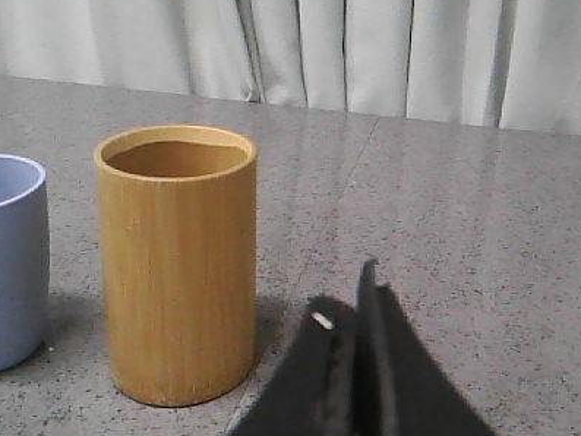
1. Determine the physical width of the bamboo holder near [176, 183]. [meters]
0.076
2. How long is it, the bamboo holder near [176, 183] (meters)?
0.149
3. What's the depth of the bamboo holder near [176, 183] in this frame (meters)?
0.337
